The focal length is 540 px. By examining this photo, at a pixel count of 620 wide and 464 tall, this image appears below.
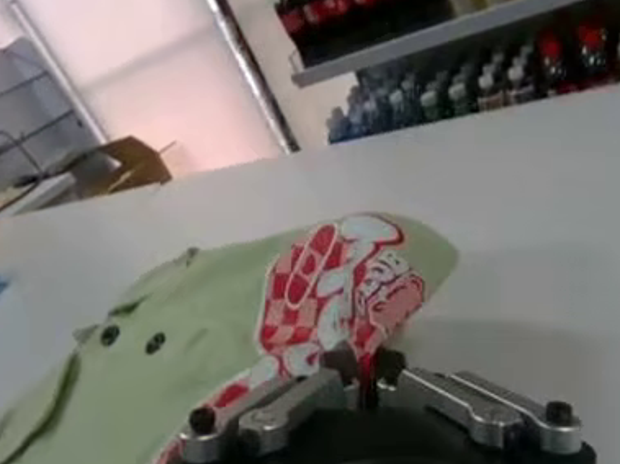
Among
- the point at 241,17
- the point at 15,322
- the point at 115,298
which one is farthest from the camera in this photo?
the point at 241,17

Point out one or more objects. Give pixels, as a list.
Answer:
- shirt [172,363]

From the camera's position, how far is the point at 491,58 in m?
1.298

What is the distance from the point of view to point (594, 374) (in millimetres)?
210

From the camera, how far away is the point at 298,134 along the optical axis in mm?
2370

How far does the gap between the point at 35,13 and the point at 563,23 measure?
255.5 centimetres

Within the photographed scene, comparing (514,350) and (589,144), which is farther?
(589,144)

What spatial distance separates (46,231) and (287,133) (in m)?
1.592

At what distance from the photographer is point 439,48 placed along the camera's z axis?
1419mm

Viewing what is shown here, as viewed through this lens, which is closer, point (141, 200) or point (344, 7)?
point (141, 200)

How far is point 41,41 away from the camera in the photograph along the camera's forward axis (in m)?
2.866

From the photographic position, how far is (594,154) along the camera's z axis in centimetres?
33.6

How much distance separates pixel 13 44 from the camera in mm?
2927

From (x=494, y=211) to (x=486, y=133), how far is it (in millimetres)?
118

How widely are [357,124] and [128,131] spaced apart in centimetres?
191.3

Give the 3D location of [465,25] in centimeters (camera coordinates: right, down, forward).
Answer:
(32.3, -42.8, 110.8)

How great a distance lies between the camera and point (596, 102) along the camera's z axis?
389 millimetres

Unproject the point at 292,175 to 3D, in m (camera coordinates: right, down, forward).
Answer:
(-0.017, -0.058, 0.563)
